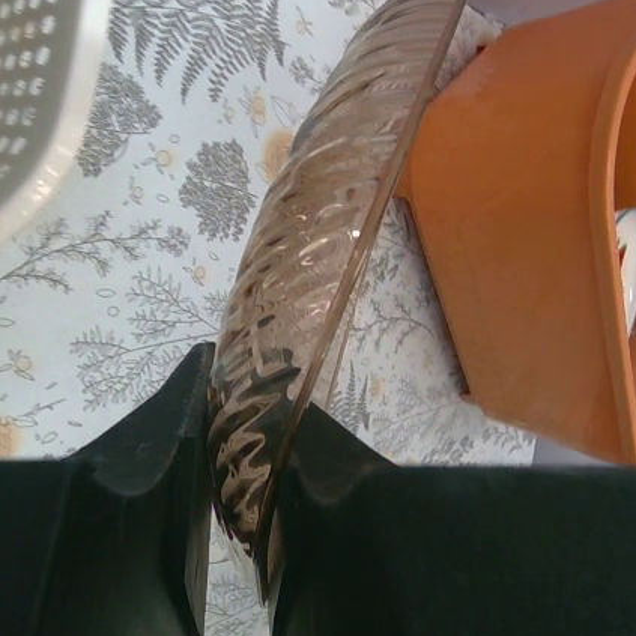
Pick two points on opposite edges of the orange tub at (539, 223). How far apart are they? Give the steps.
Physical span ≈ 35.3 cm
Edges: (560, 15), (564, 442)
Apparent span = √((564 - 560)² + (442 - 15)²) = 427 px
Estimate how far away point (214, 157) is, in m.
0.359
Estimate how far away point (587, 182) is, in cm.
34.4
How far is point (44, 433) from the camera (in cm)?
30.7
